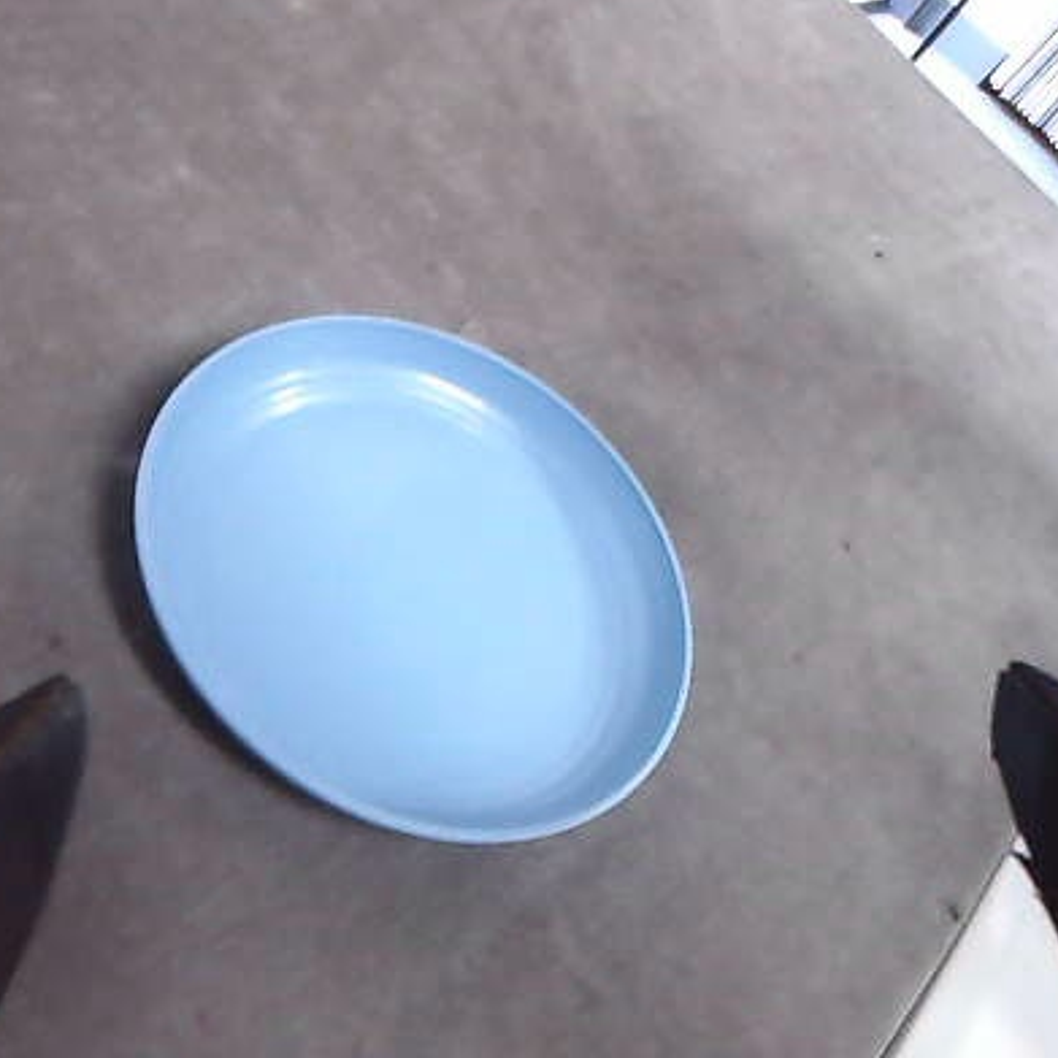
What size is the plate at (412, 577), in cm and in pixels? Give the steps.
True size ≈ 19.6 cm
Opposite edges: (199, 365), (626, 792)
Size in pixels = √((626 − 199)² + (792 − 365)²) = 604 px
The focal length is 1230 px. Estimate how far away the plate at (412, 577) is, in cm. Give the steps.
Depth = focal length × true size ÷ size in pixels = 1230 × 19.6 ÷ 604 = 39.9 cm
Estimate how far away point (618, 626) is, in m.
0.452
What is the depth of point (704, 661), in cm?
47.7
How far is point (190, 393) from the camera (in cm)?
39.9
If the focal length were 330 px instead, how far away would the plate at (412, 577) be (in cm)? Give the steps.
Depth = focal length × true size ÷ size in pixels = 330 × 19.6 ÷ 604 = 10.7 cm
